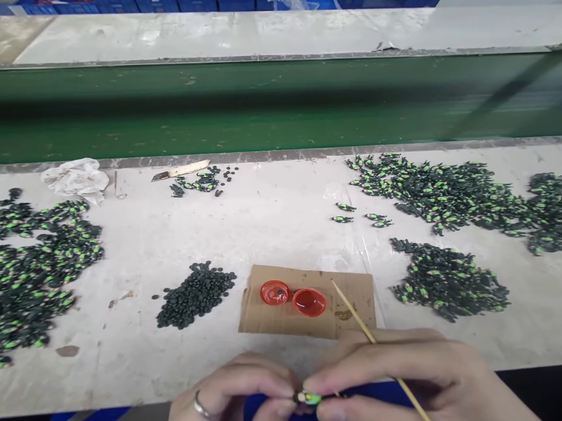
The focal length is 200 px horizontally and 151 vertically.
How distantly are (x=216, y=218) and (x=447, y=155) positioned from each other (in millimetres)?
448

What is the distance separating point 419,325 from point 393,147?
37.7cm

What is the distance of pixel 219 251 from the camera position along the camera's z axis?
28.6 centimetres

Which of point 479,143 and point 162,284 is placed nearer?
point 162,284

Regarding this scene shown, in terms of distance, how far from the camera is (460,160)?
39.9 centimetres

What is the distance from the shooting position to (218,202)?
0.319m

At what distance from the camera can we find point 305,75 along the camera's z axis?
1.649ft

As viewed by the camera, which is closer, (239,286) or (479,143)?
(239,286)

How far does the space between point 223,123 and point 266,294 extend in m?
0.420

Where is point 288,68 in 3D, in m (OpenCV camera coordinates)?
(0.018, -0.480, 0.511)

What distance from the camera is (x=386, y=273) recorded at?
0.975 feet

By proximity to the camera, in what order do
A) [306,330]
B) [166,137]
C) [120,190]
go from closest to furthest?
[306,330], [120,190], [166,137]

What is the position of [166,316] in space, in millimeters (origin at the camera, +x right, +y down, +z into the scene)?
(-143, 173, 240)

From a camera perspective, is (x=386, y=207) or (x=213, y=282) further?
(x=386, y=207)

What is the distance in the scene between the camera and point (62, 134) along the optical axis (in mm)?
363

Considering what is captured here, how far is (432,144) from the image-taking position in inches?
16.63

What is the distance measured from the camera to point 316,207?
33.2cm

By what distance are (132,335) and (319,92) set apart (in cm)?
68.0

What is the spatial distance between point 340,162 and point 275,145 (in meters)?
0.130

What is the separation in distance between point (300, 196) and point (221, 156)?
178mm

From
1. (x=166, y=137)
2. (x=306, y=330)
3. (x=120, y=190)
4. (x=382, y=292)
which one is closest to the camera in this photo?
(x=306, y=330)

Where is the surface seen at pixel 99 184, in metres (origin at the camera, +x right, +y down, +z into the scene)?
(-0.300, -0.056, 0.304)

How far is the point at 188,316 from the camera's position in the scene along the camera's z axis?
24.3cm
